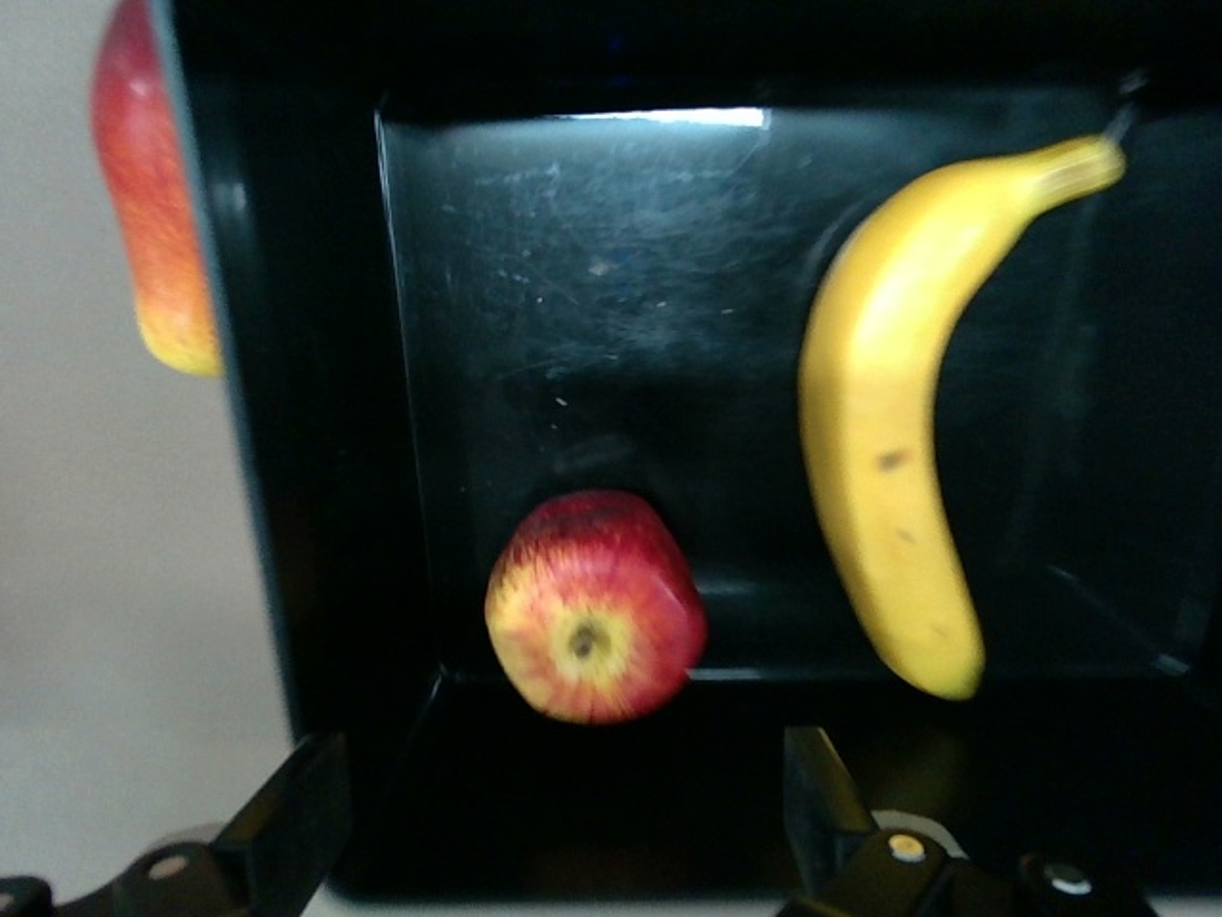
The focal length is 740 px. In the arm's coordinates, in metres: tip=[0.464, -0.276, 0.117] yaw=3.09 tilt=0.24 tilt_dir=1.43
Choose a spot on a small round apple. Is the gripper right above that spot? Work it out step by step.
Small round apple: pixel (592, 610)
Going straight down, the gripper lands at: (586, 615)
Gap right in the image: about 0.002 m
Gap up in the image: about 0.001 m
Image right, in the arm's axes = (cos(yaw), sin(yaw)) = (cos(3.09), sin(3.09)) = (-0.999, 0.052)
Image up, in the arm's axes = (-sin(yaw), cos(yaw)) = (-0.052, -0.999)
Move = gap right * image right + gap up * image up = 0.002 * (-0.999, 0.052) + 0.001 * (-0.052, -0.999) = (-0.002, -0.001) m
New position = tip + move = (0.464, -0.276) + (-0.002, -0.001) = (0.462, -0.277) m
Distance to move = sqrt((-0.002)^2 + (-0.001)^2) = 0.002 m
Lined up (within 0.02 m)? 0.002 < 0.02, so yes
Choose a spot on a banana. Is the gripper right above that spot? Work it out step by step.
Banana: pixel (898, 287)
Going straight down, the gripper lands at: (586, 615)
Gap right in the image: about 0.093 m
Gap up in the image: about 0.091 m
Image right, in the arm's axes = (cos(yaw), sin(yaw)) = (cos(3.09), sin(3.09)) = (-0.999, 0.052)
Image up, in the arm's axes = (-sin(yaw), cos(yaw)) = (-0.052, -0.999)
Move = gap right * image right + gap up * image up = 0.093 * (-0.999, 0.052) + 0.091 * (-0.052, -0.999) = (-0.098, -0.086) m
New position = tip + move = (0.464, -0.276) + (-0.098, -0.086) = (0.366, -0.362) m
Distance to move = sqrt((-0.098)^2 + (-0.086)^2) = 0.130 m
Lined up (within 0.02 m)? 0.130 >= 0.02, so no
